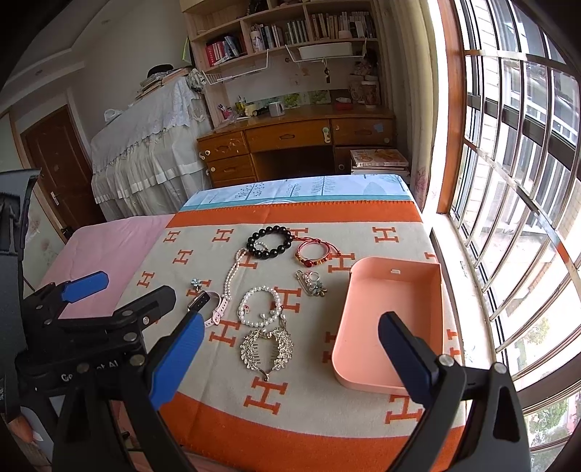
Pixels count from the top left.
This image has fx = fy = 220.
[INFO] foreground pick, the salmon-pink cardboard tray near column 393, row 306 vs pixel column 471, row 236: the salmon-pink cardboard tray near column 393, row 306
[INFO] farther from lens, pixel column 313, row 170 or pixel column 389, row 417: pixel column 313, row 170
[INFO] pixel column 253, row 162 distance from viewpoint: 128 cm
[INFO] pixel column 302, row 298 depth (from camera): 34 cm
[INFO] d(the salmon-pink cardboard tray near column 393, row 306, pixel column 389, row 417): 16 cm
